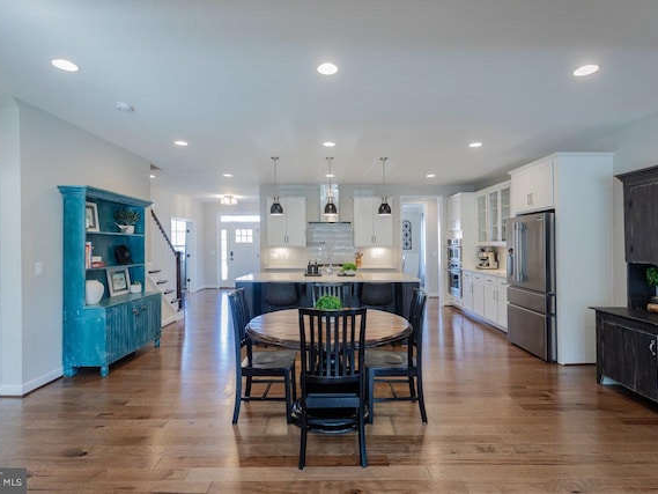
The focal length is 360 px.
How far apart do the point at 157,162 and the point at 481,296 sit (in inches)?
229

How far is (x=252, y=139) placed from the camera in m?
4.32

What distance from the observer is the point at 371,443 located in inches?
98.5

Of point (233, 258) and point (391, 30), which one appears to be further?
point (233, 258)

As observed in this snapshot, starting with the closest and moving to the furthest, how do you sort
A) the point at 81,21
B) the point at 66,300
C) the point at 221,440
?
the point at 81,21 < the point at 221,440 < the point at 66,300

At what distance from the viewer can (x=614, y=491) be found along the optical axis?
2038mm

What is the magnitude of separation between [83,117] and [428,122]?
357 cm

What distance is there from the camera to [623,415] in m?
2.93

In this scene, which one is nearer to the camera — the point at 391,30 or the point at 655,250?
the point at 391,30

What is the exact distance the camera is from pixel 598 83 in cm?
300

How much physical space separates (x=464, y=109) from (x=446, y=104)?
233 millimetres

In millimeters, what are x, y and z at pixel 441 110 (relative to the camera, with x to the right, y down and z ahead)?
(1077, -1317, 3473)

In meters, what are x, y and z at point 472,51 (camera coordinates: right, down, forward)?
(0.97, -1.33, 2.45)

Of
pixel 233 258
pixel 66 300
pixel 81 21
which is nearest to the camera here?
pixel 81 21

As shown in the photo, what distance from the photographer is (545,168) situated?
4296mm

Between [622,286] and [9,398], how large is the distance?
20.6ft

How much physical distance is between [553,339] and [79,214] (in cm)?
546

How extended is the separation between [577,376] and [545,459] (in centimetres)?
191

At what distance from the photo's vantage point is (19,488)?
1.99 m

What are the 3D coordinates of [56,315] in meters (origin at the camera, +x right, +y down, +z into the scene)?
(-2.85, 0.71, 3.62)

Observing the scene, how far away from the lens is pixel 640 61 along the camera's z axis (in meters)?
2.66

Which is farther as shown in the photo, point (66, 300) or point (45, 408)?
point (66, 300)

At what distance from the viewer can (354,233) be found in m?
7.51
